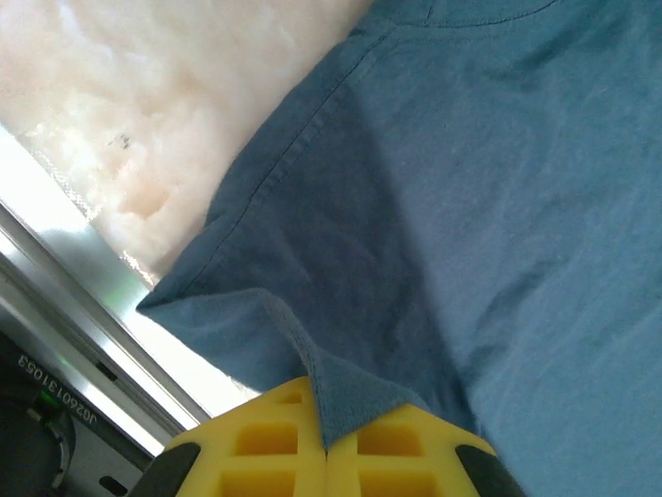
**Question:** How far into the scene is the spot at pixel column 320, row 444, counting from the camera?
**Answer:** roughly 6.5 centimeters

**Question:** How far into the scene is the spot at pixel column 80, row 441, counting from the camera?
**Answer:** roughly 18.4 centimeters

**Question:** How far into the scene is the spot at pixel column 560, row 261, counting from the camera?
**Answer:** roughly 23.5 centimeters

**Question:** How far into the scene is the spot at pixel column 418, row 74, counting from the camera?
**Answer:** roughly 17.3 centimeters

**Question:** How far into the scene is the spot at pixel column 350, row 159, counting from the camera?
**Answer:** roughly 17.8 centimeters

